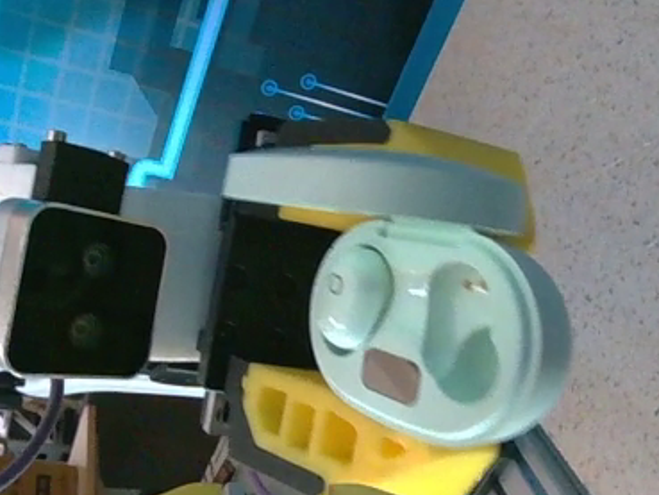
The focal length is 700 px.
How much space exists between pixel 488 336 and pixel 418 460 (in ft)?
0.101

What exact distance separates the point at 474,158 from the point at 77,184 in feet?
0.322

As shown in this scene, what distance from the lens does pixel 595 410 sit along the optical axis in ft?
1.457

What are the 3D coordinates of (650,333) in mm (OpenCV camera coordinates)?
(186, 50, 421)

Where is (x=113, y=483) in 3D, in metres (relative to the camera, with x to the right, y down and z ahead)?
(-0.728, 0.794, 2.283)

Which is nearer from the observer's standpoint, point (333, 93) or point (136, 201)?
point (136, 201)

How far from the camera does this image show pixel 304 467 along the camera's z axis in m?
0.159

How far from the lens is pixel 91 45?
0.678 m

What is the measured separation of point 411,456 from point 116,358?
80 millimetres

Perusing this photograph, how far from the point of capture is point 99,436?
224.1 cm

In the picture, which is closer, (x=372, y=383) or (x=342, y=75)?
(x=372, y=383)

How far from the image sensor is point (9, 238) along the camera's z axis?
0.157 metres

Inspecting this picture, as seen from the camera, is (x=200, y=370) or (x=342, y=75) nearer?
(x=200, y=370)

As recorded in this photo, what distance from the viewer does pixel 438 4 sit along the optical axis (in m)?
0.727

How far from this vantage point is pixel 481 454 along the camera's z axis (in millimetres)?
136

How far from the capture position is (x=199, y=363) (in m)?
0.204

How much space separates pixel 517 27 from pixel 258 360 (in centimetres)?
48.4

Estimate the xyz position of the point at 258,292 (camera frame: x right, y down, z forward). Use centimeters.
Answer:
(-2.1, 1.3, 19.7)

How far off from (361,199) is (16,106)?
68.0 centimetres

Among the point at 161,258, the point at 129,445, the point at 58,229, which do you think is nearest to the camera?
the point at 58,229

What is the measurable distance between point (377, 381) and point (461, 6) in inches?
23.89

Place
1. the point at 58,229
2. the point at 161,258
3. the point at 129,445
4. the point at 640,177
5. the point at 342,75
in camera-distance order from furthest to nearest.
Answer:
the point at 129,445
the point at 342,75
the point at 640,177
the point at 161,258
the point at 58,229

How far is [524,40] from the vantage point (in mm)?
584
